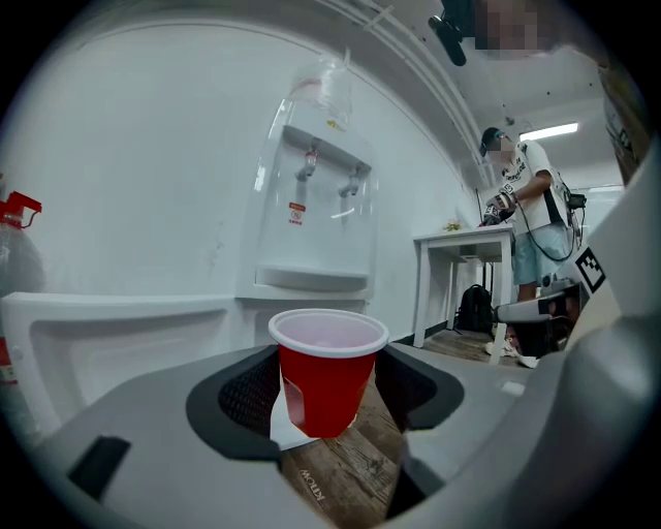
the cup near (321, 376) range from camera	76mm
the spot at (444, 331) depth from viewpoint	1280mm
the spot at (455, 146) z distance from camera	2033mm
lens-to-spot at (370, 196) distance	380mm
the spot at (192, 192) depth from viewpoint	377mm
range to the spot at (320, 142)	302mm
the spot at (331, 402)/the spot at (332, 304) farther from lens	The spot at (332, 304)
